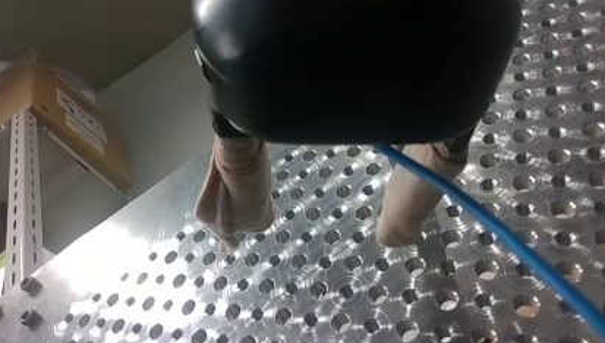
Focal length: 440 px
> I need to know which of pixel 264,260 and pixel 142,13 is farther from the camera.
pixel 142,13
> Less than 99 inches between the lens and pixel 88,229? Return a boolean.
True
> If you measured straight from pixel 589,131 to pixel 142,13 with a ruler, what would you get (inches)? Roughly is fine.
89
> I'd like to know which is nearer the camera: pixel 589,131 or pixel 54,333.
pixel 589,131
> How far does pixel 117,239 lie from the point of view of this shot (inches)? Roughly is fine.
11
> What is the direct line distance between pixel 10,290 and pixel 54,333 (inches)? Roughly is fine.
3
